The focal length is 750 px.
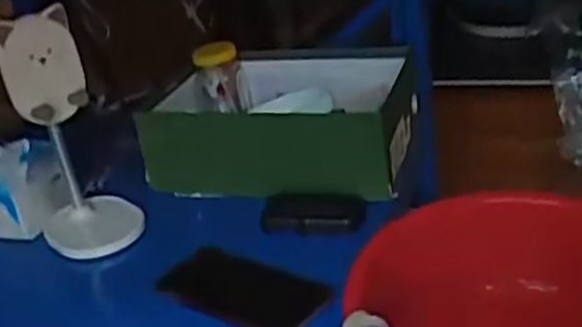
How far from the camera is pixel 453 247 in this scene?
2.508 feet

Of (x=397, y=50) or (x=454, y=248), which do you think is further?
(x=397, y=50)

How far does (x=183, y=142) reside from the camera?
0.876 metres

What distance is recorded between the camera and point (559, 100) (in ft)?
4.622

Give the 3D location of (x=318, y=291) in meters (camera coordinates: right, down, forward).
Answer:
(0.026, 0.118, 0.700)

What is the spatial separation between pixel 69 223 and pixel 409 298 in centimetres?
39.4

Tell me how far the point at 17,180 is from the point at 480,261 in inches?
20.34

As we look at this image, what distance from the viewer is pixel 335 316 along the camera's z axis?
64.4 centimetres

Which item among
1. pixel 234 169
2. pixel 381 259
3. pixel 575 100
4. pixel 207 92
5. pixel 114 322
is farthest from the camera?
pixel 575 100

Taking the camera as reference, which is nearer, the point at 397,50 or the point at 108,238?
the point at 108,238

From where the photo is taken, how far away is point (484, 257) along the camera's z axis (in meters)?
0.779

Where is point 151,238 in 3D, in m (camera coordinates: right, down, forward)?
(-0.155, 0.083, 0.844)

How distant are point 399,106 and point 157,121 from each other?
0.952 ft

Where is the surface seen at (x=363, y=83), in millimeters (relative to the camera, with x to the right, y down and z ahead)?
(99, -110, 1027)

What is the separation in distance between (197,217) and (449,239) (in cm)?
27.7

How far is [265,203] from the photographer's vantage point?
83.4 centimetres

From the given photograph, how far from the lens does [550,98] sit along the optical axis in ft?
5.136

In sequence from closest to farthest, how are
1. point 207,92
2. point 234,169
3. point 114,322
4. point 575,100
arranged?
point 114,322
point 234,169
point 207,92
point 575,100

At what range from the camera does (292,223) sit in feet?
2.638

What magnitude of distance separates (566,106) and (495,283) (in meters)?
0.719

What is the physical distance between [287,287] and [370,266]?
3.37 inches

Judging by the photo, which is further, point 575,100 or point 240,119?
point 575,100

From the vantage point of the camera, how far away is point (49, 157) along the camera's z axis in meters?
0.938
